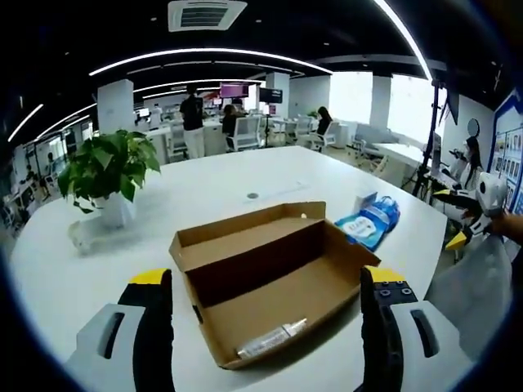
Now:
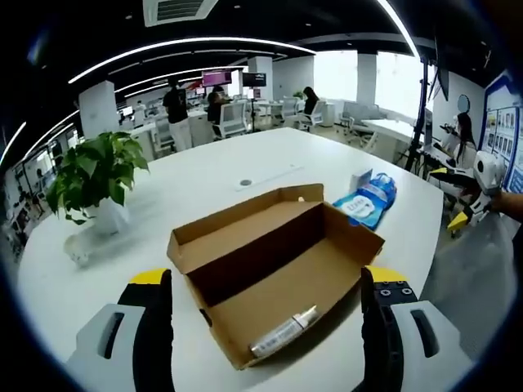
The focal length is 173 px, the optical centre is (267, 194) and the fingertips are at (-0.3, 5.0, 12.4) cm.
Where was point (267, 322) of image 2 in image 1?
[257, 329]
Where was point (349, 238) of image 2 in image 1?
[347, 257]
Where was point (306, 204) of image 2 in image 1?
[307, 220]
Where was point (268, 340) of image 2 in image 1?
[255, 346]
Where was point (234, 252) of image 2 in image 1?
[233, 257]
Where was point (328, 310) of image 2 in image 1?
[318, 324]
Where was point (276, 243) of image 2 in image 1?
[275, 254]
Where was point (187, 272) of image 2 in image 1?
[186, 270]
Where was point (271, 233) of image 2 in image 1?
[271, 243]
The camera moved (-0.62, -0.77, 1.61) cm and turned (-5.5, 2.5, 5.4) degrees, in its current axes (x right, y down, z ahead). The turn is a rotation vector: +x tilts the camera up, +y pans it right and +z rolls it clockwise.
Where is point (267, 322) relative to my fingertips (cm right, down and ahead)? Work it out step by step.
Same point in image 1: (257, 329)
Lens distortion: too large to triangulate
Estimated depth ≈ 22.0 cm
Right of the camera ≈ -0.1 cm
Down from the camera ≈ 20.4 cm
From the fingertips = (right, down, depth) - fingertips = (-0.1, 20.4, 22.0) - (-0.3, 5.0, 12.4) = (0.2, 15.4, 9.6) cm
Between the fingers? no
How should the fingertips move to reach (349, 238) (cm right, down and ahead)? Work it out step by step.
Same point in image 1: (347, 257)
Lens distortion: too large to triangulate
Estimated depth ≈ 30.6 cm
Right of the camera ≈ 16.1 cm
Down from the camera ≈ 8.7 cm
From the fingertips = (right, down, depth) - fingertips = (16.1, 8.7, 30.6) - (-0.3, 5.0, 12.4) = (16.4, 3.7, 18.2) cm
Between the fingers? no
